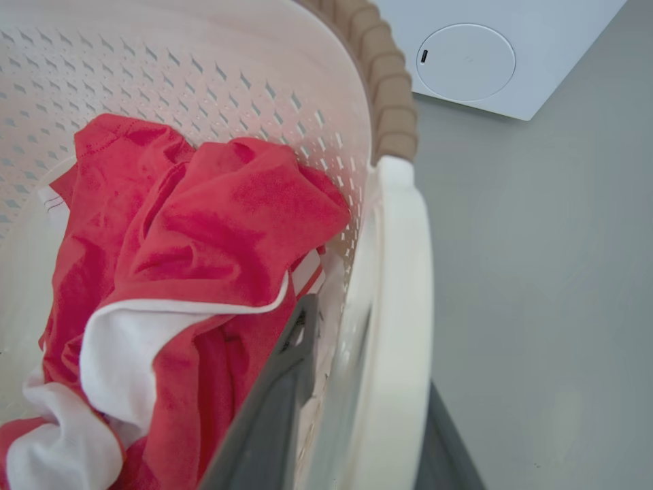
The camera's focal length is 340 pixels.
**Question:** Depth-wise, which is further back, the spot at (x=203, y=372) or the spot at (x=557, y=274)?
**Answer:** spot at (x=557, y=274)

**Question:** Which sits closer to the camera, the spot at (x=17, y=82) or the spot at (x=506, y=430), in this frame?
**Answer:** spot at (x=17, y=82)

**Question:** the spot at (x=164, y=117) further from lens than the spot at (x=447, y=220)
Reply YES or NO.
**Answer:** NO.

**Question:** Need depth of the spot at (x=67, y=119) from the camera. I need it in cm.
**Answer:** 19.4

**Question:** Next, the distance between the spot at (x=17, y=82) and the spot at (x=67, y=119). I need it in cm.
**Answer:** 2.8

